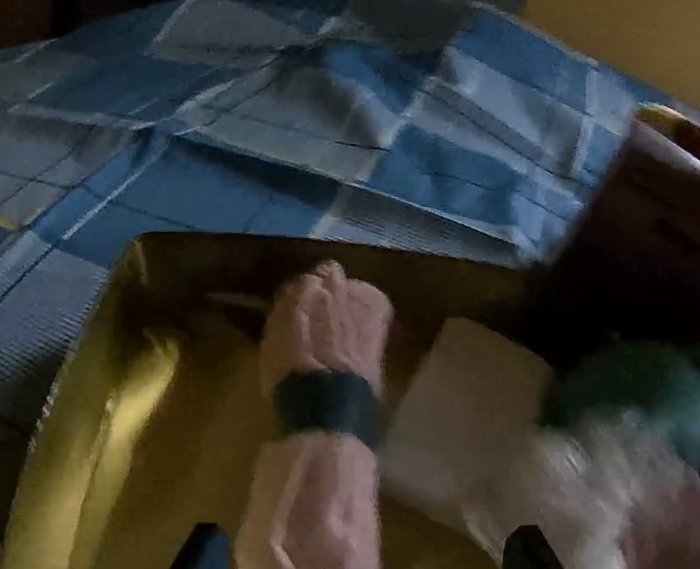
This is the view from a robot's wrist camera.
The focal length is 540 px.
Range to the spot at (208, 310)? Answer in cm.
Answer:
25.8 centimeters.
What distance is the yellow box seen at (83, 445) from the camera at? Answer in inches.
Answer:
The depth is 7.2 inches.
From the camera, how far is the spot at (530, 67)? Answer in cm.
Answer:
Estimated at 58.2 centimeters.
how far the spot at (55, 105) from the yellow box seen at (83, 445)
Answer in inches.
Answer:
Best guess: 14.9 inches.
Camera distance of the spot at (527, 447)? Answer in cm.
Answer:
About 18.8 centimeters.
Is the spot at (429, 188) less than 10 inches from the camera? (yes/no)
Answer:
No
